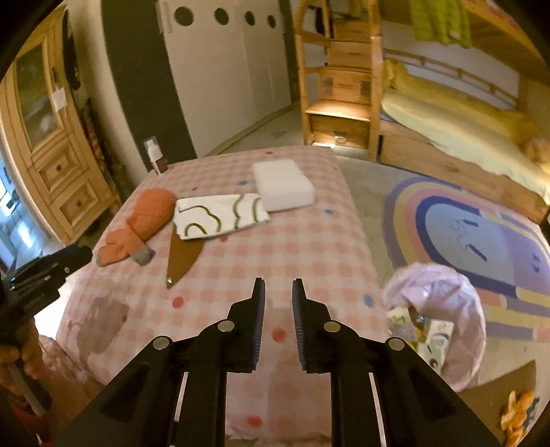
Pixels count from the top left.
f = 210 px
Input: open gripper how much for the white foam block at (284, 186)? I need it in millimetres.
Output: 72mm
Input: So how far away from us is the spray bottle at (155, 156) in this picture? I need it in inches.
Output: 16.0in
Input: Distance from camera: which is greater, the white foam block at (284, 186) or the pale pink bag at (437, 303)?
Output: the pale pink bag
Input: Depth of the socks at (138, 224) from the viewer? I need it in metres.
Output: 0.266m
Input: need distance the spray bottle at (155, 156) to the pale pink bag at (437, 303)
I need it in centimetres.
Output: 72.8cm
